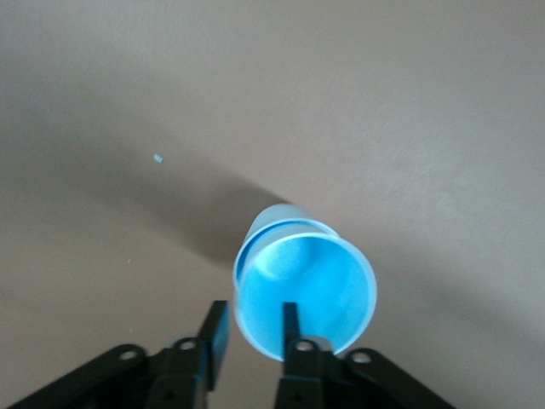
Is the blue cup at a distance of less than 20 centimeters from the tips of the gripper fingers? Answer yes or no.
yes
